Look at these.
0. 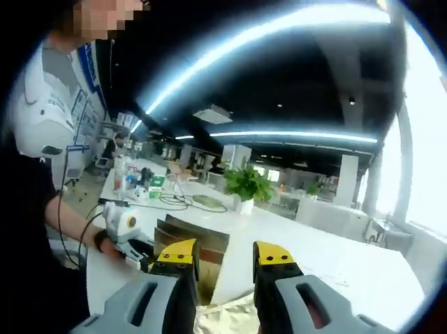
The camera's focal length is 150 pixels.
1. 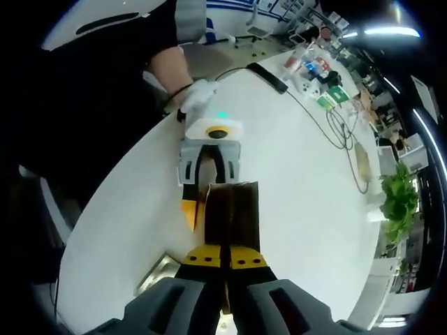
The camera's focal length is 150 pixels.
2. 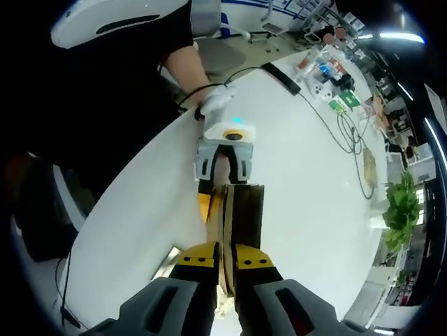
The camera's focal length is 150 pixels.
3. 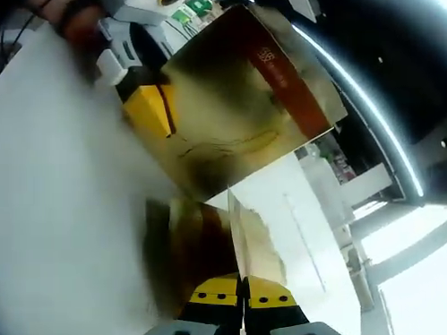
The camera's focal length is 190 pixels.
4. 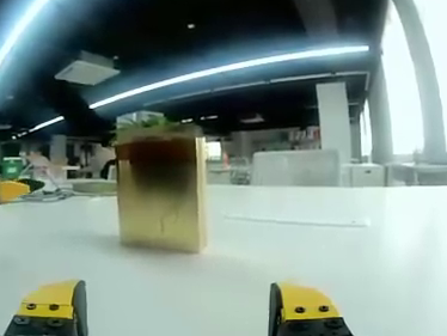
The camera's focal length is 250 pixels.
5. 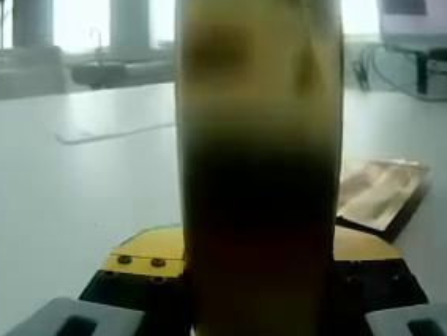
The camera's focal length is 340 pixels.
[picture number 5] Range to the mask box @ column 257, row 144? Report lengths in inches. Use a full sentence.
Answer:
Seen from the camera, the mask box @ column 257, row 144 lies at a depth of 2.8 inches.
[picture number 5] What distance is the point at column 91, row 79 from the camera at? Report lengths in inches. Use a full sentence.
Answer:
The estimated depth of the point at column 91, row 79 from the camera is 79.6 inches.
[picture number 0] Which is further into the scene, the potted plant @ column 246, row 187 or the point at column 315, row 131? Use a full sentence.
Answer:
Of the potted plant @ column 246, row 187 and the point at column 315, row 131, the one farther from the camera is the point at column 315, row 131.
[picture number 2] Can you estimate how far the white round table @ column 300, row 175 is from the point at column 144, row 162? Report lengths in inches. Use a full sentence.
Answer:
The point at column 144, row 162 and the white round table @ column 300, row 175 sit about 14.6 inches from each other.
